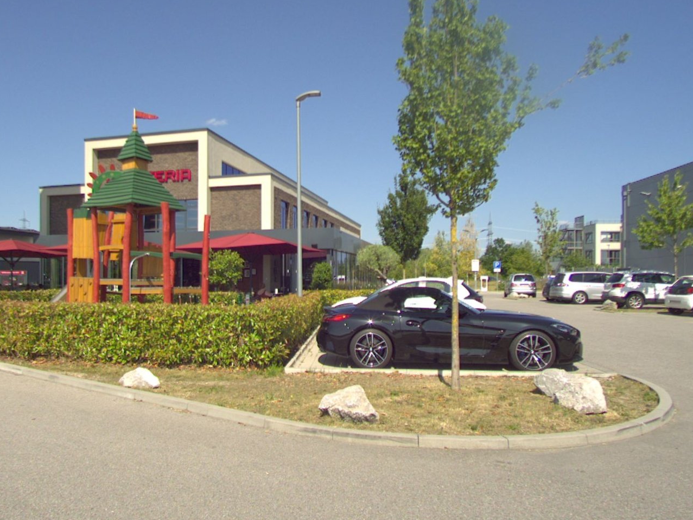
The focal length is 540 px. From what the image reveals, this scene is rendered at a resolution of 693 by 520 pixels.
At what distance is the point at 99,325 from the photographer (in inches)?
343

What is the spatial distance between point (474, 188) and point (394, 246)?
17.2 m

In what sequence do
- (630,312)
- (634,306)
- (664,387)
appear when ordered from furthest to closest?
(634,306), (630,312), (664,387)

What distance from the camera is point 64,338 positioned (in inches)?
342

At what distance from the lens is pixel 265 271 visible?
28.1 meters

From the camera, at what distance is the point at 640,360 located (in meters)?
10.4

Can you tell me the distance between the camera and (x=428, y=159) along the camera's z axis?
278 inches

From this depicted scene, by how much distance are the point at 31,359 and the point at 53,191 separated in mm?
25782

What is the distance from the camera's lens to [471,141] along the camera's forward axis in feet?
22.7

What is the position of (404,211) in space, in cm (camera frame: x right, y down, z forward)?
(247, -203, 2422)

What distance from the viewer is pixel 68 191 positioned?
101 ft

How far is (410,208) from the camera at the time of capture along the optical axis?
2381 cm

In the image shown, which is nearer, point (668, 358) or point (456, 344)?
point (456, 344)

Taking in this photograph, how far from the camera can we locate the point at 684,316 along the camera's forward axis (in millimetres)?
21405

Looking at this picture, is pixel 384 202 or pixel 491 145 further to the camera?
pixel 384 202

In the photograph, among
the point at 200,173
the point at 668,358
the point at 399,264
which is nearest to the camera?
the point at 668,358

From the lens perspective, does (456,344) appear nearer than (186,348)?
Yes

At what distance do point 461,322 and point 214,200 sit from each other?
24.0 meters

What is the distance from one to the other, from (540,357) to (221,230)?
890 inches

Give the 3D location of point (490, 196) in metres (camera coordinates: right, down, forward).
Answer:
(1.75, -0.76, 7.02)

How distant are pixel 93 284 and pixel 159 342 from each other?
16.0 ft

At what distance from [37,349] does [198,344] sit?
9.72 ft

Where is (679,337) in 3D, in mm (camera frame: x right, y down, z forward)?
(7812, 1799, 13982)
